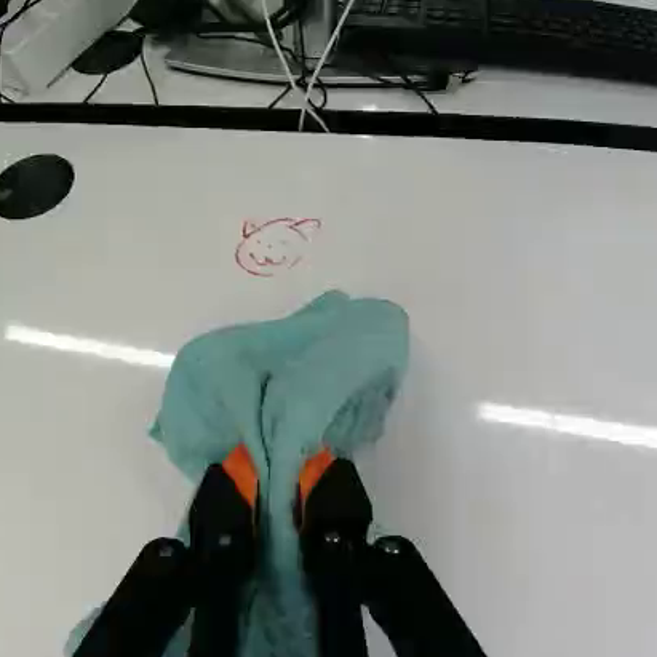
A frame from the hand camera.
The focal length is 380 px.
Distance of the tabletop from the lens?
26.6 centimetres

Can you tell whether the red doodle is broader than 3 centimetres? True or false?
true

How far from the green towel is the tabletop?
23.5 centimetres

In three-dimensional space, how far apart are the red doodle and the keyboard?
37.1 centimetres

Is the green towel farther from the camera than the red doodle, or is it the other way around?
the red doodle

